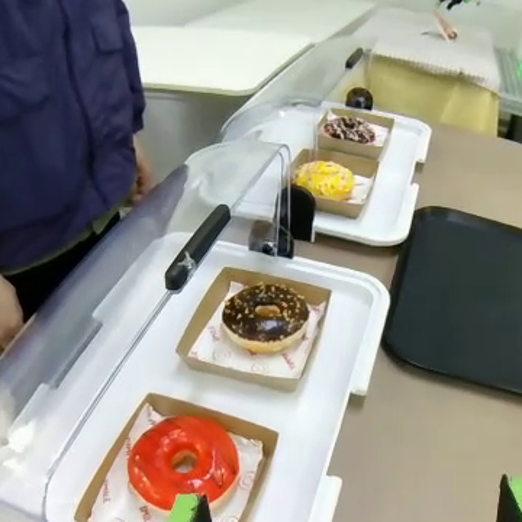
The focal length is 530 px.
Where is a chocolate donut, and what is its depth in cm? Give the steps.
Location: (341, 128)
Opposite edges: (325, 124), (374, 133)
Span in pixels = √((374 - 325)² + (133 - 124)²) = 50 px
True span ≈ 9.0 cm
Distance = focal length · true span / span in pixels = 530 · 9.0 / 50 = 95.4 cm
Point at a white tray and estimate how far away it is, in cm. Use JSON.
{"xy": [383, 224], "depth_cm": 74.3}
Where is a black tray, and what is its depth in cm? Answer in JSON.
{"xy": [486, 311], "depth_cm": 64.4}
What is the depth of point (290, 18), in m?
1.783
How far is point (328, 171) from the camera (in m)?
0.780
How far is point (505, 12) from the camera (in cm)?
217.0
